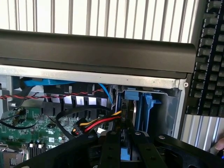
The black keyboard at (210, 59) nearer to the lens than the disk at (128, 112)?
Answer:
no
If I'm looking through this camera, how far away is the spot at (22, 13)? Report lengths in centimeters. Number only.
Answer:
30.0
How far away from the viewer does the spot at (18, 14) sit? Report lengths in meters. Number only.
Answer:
0.300
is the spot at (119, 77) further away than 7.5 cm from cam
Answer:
yes
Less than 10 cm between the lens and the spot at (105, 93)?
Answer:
no
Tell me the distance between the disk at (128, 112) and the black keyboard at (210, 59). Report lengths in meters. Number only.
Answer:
0.222
